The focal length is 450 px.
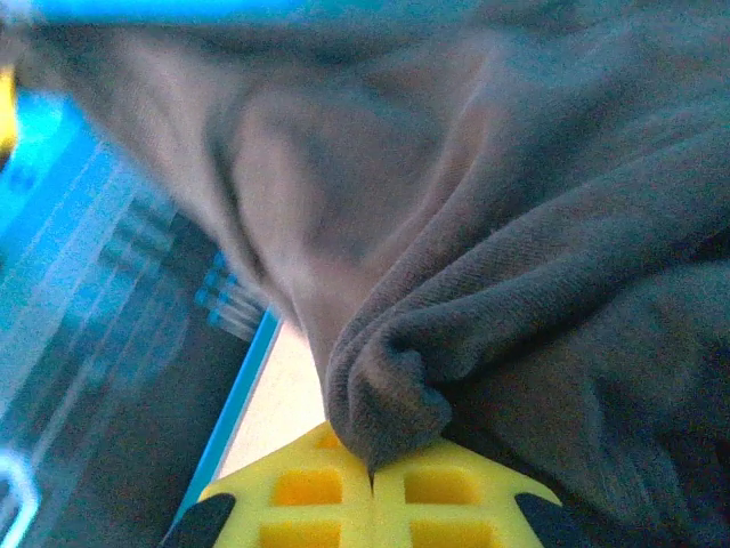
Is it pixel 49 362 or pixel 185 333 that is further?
pixel 185 333

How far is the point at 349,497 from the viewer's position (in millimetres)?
61

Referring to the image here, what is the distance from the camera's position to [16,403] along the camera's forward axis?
0.575 m

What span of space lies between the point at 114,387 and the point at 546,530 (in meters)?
0.741

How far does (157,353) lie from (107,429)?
0.129 m

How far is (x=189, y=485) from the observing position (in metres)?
0.750

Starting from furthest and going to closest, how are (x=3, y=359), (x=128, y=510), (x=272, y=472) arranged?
(x=128, y=510) → (x=3, y=359) → (x=272, y=472)

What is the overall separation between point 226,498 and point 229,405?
30.55 inches

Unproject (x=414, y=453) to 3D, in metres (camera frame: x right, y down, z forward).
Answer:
(0.008, 0.029, 0.074)

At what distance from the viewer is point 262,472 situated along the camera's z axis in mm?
69

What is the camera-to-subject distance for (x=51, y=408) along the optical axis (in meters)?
0.604

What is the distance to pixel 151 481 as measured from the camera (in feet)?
2.321

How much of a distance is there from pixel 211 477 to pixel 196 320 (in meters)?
0.259

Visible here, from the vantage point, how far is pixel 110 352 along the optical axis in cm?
65.8

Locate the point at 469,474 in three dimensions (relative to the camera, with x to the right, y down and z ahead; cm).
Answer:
(1.6, 3.0, 6.9)

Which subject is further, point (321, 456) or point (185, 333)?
point (185, 333)

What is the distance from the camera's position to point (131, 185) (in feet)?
2.210
